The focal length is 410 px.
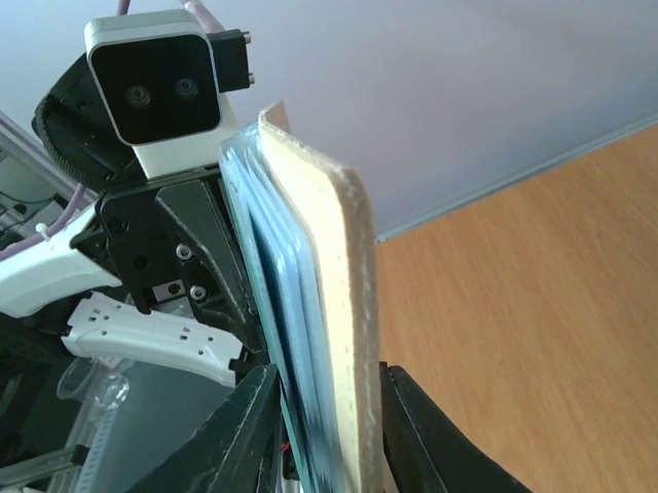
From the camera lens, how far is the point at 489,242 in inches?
22.32

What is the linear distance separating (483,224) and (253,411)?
0.582 meters

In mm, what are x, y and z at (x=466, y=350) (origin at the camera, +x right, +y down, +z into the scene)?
(169, 129, 485)

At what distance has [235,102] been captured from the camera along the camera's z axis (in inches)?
22.86

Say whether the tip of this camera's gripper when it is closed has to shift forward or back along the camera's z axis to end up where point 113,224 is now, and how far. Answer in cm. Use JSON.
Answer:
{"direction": "forward", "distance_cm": 7.9}

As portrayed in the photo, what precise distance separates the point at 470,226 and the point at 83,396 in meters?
0.747

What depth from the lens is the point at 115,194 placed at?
170 millimetres

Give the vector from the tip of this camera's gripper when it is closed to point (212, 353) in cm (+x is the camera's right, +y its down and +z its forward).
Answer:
(-12.6, 8.8, 34.9)

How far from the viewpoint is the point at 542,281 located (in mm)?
490

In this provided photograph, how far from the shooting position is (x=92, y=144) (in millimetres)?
229

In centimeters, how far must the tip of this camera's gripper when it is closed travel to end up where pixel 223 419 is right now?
3.3

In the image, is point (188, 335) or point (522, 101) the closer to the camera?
point (188, 335)

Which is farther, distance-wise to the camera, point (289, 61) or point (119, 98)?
point (289, 61)

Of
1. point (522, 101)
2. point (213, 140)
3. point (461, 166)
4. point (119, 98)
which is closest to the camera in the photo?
point (119, 98)

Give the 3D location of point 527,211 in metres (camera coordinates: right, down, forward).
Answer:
(0.285, -0.046, 0.568)

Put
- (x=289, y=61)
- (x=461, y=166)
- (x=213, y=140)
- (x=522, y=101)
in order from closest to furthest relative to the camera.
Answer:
(x=213, y=140) < (x=289, y=61) < (x=522, y=101) < (x=461, y=166)

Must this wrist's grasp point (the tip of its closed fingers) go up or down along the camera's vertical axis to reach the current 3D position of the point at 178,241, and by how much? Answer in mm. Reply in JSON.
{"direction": "up", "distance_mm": 35}

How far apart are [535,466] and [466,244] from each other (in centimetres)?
29.5

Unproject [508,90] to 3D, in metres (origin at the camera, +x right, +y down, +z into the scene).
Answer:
(0.264, -0.222, 0.582)

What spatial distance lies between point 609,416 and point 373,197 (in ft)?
1.471

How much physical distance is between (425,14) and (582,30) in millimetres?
214

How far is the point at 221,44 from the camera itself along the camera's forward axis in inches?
6.21

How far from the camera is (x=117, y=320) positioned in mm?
447

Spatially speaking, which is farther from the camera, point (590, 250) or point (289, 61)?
point (289, 61)

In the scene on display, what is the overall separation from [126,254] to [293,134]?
1.539 feet

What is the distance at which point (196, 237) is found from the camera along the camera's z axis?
14.9cm

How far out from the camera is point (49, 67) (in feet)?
1.762
